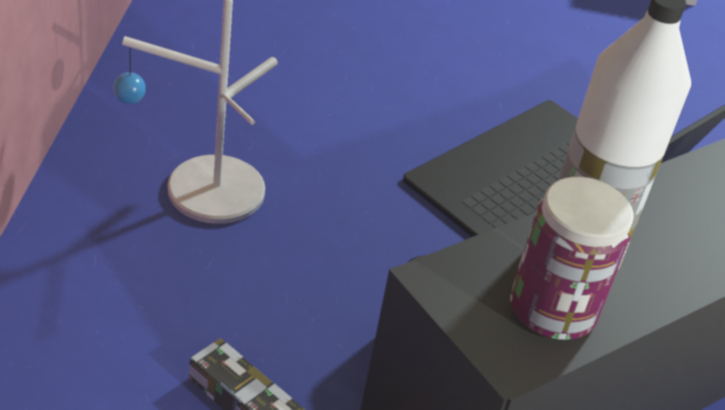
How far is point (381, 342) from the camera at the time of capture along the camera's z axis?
1.235 m

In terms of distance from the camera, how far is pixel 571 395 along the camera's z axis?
3.753 feet

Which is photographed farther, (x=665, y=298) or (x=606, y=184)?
(x=665, y=298)

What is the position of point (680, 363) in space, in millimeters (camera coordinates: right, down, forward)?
(344, 171, 1261)

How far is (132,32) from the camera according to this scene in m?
1.826

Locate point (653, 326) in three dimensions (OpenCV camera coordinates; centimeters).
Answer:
(29.0, 12.1, 116.4)

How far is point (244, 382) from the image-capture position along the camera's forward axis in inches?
51.02

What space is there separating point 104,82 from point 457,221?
56.6 centimetres

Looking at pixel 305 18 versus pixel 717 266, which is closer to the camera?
pixel 717 266

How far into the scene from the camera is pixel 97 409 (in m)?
1.289

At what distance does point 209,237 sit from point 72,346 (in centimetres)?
24.5

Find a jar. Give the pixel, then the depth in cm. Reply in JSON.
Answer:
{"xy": [571, 257], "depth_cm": 105.6}

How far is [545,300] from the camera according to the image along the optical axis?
3.610 ft

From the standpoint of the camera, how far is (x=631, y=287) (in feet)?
3.942

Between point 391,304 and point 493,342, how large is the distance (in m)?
0.125

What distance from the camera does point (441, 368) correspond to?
1.146 meters

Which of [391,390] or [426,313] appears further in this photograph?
[391,390]

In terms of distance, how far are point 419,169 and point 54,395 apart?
609 mm
